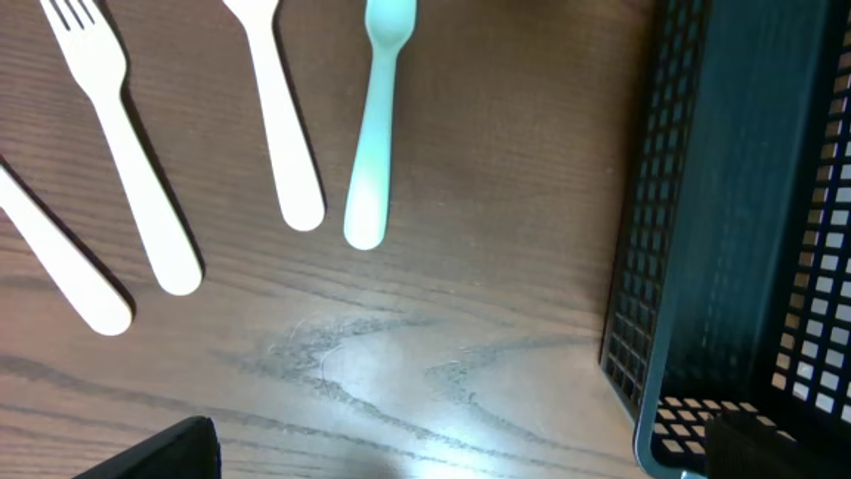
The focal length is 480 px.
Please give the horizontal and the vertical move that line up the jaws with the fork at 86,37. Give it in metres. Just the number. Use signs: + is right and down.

(-0.192, -0.071)

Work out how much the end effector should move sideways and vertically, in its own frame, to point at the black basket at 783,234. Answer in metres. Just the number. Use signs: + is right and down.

(+0.186, +0.037)

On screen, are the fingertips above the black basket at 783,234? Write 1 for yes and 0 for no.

0

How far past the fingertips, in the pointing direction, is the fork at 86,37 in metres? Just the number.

0.188

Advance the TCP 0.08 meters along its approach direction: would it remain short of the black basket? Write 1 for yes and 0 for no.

1

